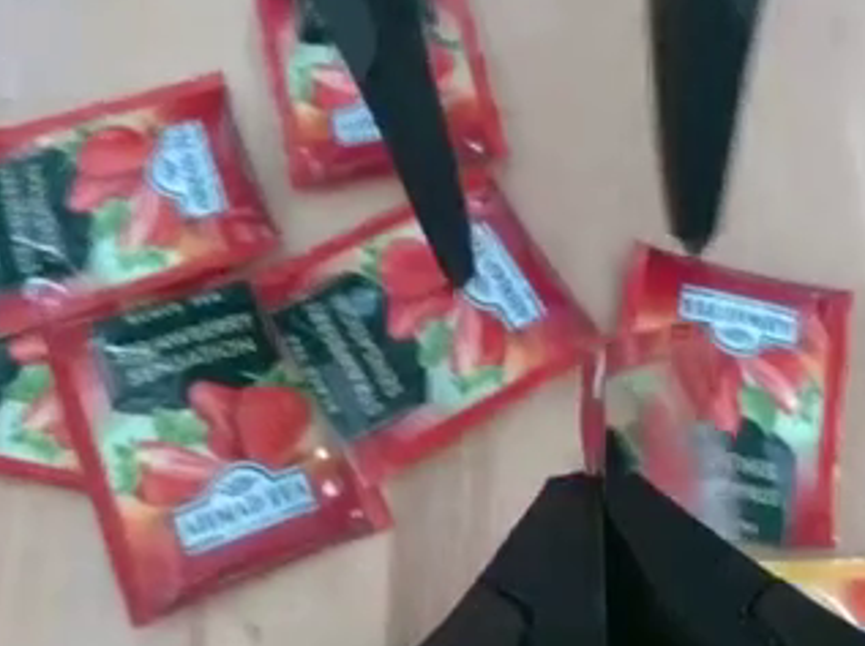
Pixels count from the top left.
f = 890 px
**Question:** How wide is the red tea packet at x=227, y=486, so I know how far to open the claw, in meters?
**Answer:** 0.054 m

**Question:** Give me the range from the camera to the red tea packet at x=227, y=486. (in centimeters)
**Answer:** 21.4 cm

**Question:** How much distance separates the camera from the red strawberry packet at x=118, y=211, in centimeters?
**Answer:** 23.9 cm

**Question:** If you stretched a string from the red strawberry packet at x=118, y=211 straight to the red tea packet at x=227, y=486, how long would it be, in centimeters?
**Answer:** 8.4 cm

